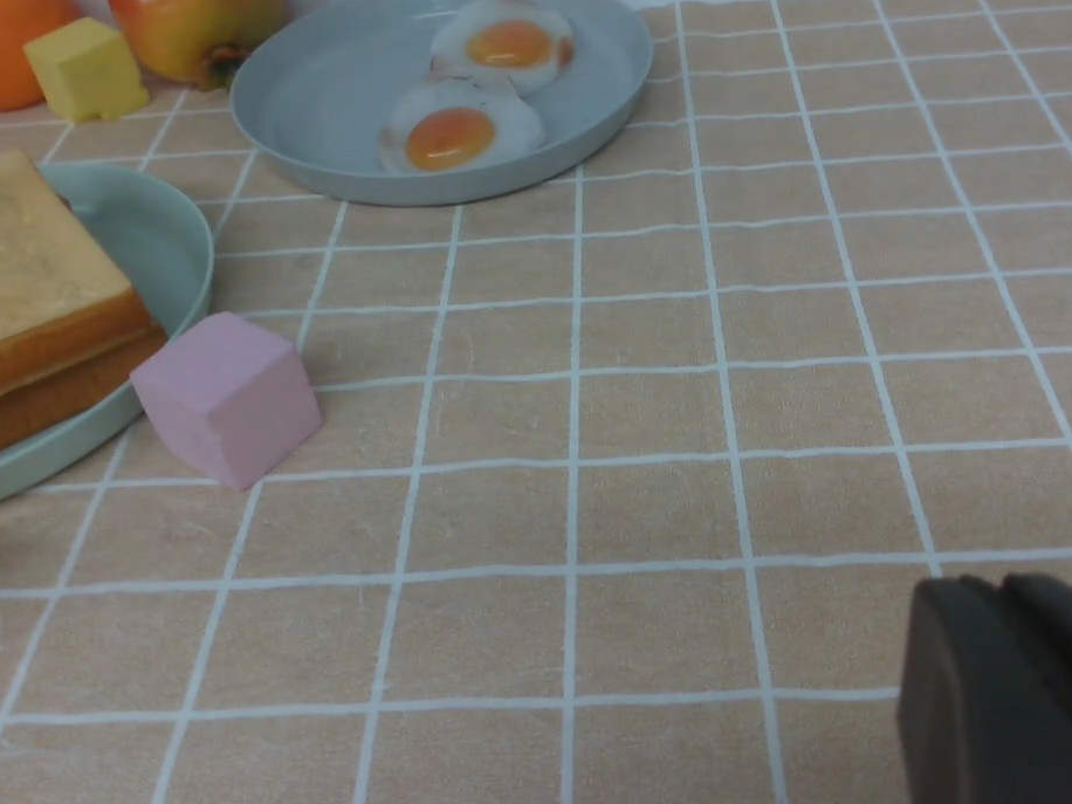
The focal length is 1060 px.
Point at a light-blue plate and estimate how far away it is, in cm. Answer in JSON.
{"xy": [325, 76], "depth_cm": 51.1}
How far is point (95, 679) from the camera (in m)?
0.277
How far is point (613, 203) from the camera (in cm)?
41.8
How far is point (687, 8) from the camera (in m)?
0.539
